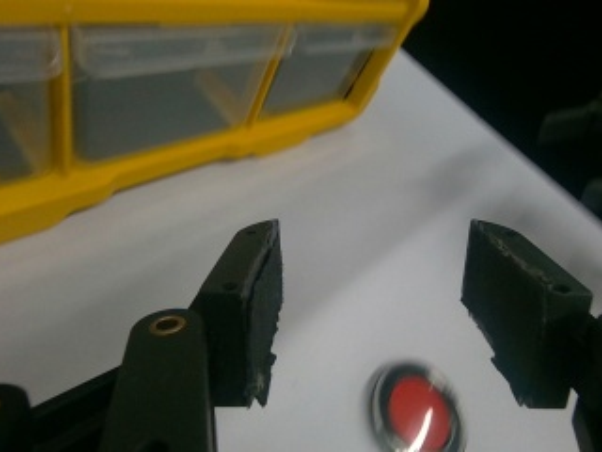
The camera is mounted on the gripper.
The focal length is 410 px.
- Point <401, 360> is how far from the camera? Answer in centimetres. Return JSON.
- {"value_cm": 25.8}
- Report the depth value at point <473, 434>. Answer in centimetres. Return JSON.
- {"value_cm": 24.6}
- So how far away from us is point <198, 142> in this picture? Answer in centimetres. Return JSON.
- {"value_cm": 27.0}
- Do you think point <85, 55> or point <209, 42> is closer to the camera? Return JSON.
- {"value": "point <85, 55>"}
- distance from camera to point <256, 432>? Answer in centimetres. Return JSON.
- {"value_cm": 20.2}
